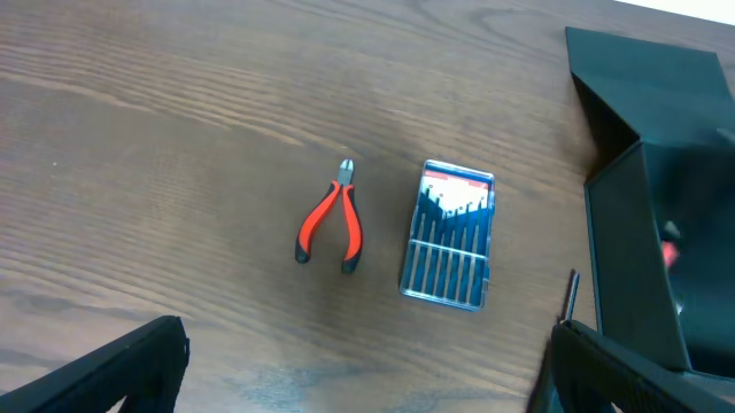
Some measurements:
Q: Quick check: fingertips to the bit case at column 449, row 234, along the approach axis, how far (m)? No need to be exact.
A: 0.22 m
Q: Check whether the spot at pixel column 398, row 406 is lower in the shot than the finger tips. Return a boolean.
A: true
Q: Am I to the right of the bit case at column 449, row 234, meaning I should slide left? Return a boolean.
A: false
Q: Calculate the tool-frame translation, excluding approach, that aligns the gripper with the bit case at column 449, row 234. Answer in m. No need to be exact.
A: 0.07 m right, then 0.10 m down
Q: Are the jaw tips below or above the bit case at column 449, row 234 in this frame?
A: below
